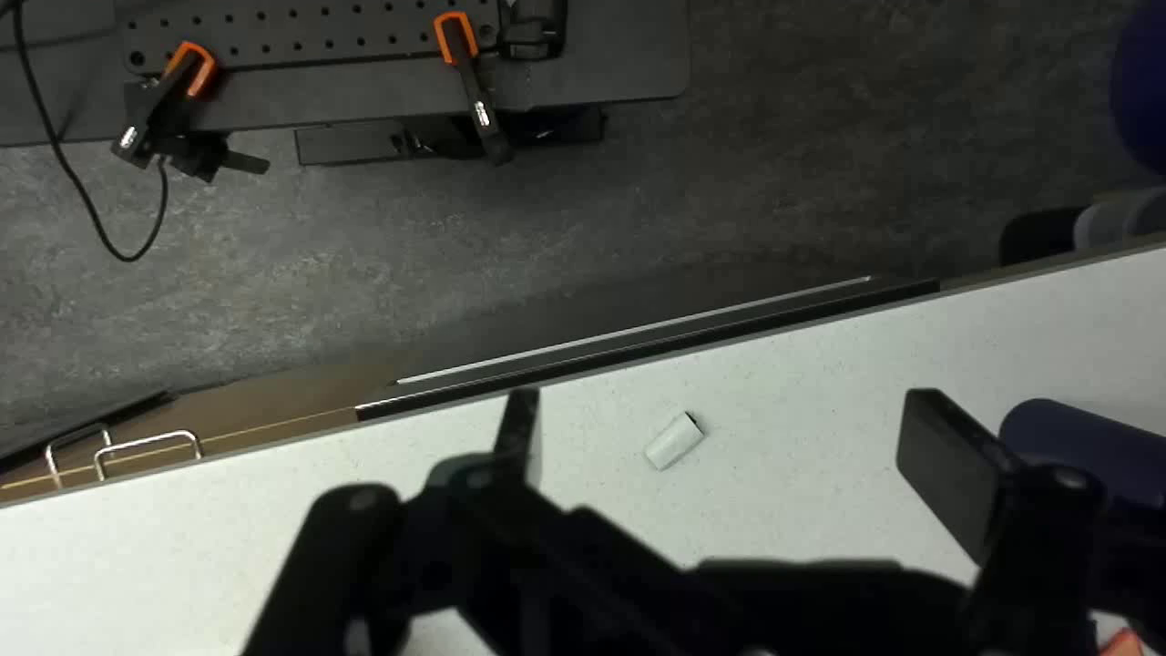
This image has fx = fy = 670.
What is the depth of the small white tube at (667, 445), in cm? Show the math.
Physical size ≈ 5.3 cm
Endpoints: (650, 460), (695, 423)
Size in the image = √((695 - 650)² + (460 - 423)²) = 58 px
Distance from the camera = focal length · physical size / size in the image = 670 · 5.3 / 58 = 61.2 cm
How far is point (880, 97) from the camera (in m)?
1.51
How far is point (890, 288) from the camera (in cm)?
67.4
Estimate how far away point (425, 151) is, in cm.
145.4
